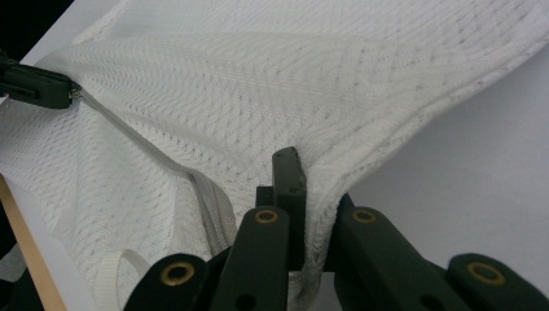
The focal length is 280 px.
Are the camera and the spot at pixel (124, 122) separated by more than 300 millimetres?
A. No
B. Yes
A
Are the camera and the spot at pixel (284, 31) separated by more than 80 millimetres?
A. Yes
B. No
A
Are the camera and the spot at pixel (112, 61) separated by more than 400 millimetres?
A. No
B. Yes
A
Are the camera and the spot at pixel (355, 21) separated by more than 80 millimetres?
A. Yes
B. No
A
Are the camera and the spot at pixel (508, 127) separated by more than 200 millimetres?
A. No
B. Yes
A
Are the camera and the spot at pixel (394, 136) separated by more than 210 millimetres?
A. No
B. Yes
A
